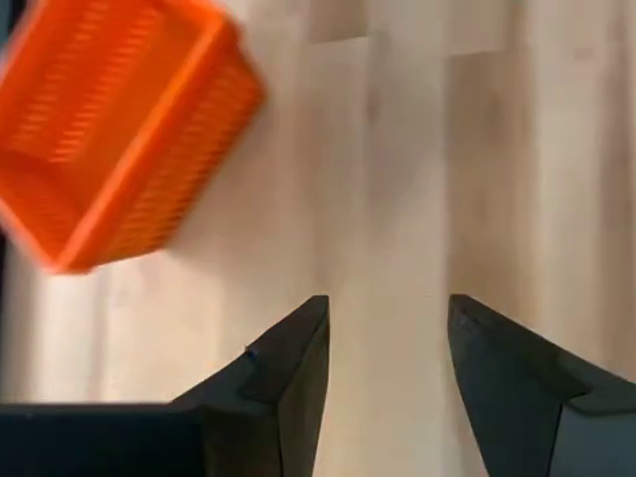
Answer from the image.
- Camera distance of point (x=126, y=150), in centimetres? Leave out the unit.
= 31
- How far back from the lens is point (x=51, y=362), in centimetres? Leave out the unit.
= 32
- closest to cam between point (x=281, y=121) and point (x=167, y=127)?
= point (x=167, y=127)
